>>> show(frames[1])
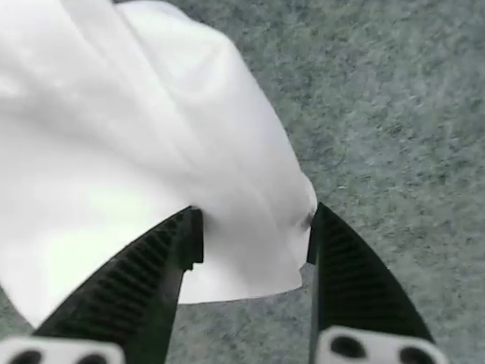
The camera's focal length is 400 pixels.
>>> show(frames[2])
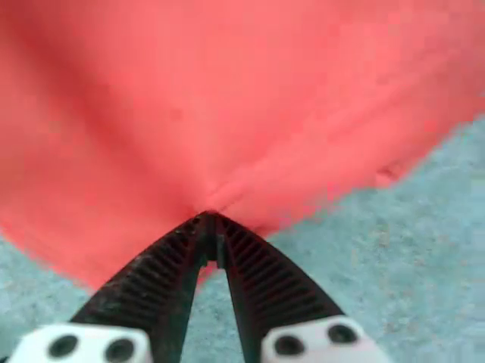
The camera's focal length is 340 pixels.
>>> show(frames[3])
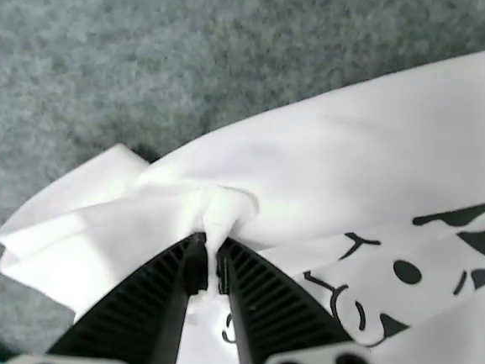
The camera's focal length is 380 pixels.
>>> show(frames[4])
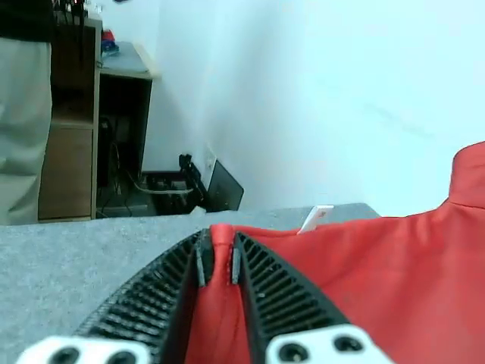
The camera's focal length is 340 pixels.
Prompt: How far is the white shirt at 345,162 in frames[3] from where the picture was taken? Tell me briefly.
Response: 12.1 cm, roughly.

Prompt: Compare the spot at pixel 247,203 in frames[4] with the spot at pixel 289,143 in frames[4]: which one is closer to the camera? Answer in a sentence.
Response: The spot at pixel 289,143 in frames[4] is nearer the lens.

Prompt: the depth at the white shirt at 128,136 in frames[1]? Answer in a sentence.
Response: It's roughly 12.4 cm from the lens.

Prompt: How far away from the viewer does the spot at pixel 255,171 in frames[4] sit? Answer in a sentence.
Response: It's roughly 120.5 cm from the lens.

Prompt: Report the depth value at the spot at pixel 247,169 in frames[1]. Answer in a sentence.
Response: I'd say 13.0 cm.

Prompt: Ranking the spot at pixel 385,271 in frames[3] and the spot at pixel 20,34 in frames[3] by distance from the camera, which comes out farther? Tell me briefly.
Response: Probably the spot at pixel 385,271 in frames[3].

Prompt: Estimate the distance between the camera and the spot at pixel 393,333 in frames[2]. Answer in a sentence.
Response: It's 16.4 cm away.

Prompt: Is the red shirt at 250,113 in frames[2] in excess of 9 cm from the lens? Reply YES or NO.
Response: YES

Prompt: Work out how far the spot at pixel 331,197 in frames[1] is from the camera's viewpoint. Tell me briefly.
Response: 14.8 cm.

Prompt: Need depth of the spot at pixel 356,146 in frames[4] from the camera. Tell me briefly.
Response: Close to 81.7 cm.

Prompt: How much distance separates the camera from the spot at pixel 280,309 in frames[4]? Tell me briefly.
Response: Looks like 8.8 cm.

